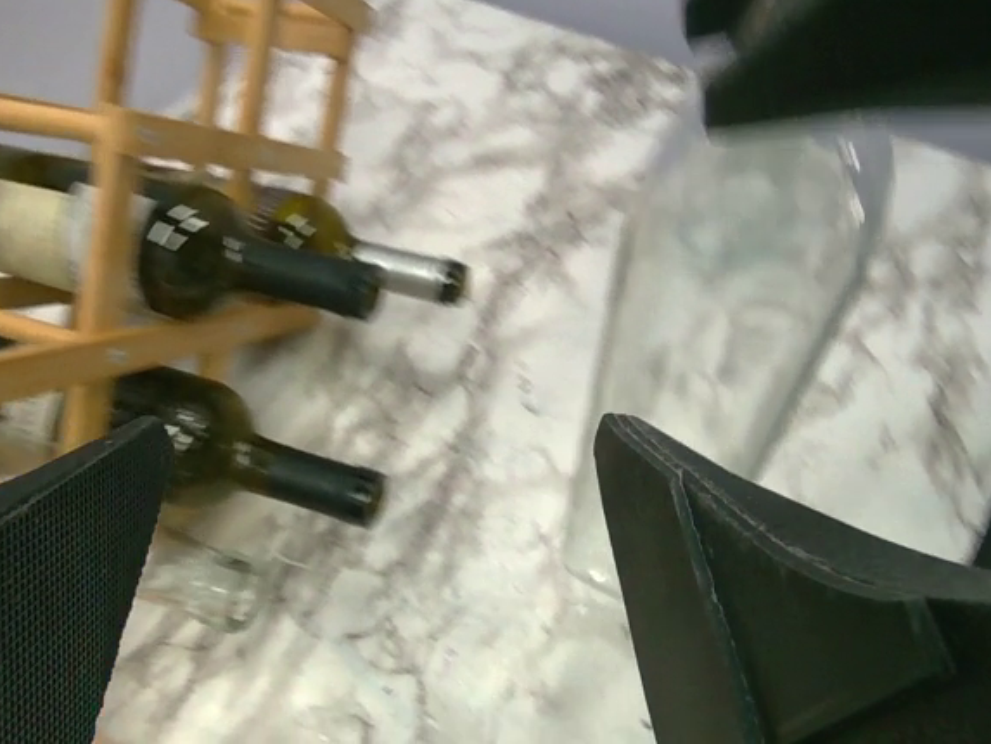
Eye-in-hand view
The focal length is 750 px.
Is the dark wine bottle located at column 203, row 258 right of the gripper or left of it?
Left.
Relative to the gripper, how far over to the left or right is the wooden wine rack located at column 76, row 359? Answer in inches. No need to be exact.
6 inches to the left.
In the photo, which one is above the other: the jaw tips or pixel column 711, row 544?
The jaw tips.
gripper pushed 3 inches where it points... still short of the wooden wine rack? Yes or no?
Yes.
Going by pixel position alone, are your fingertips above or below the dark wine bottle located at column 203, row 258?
Below.
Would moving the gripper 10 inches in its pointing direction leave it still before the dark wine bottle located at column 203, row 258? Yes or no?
No.
